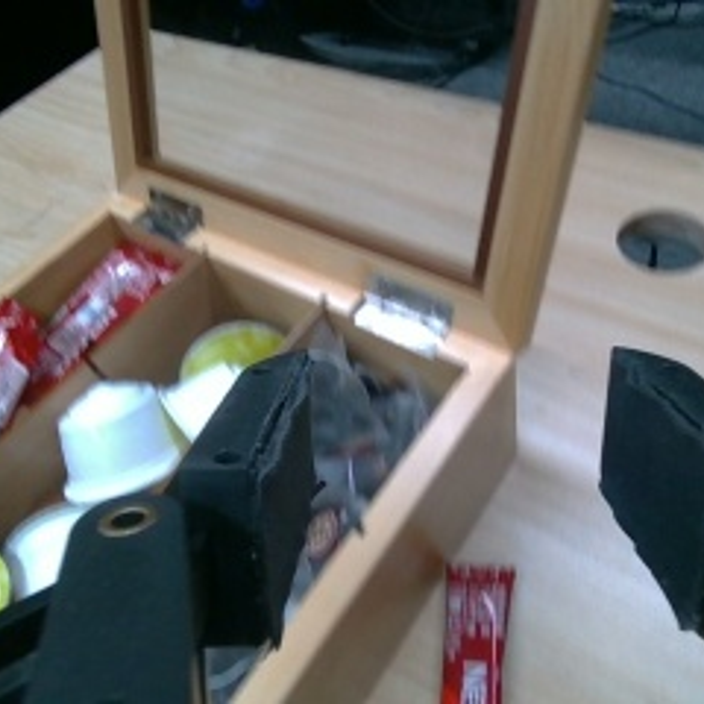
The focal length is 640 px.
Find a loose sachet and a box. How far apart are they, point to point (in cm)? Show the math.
Loose sachet: pixel (476, 635), depth ≈ 23.0 cm
Box: pixel (418, 552), depth ≈ 21.9 cm
Difference across the image ≈ 3.9 cm
Depth difference = 23.0 - 21.9 = 1.1 cm
Total distance = sqrt(difference across the image^2 + depth difference^2) = sqrt(3.9^2 + 1.1^2) = 4.1 cm
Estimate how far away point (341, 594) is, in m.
0.18
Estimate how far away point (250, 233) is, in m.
0.28
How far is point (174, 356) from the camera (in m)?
0.29
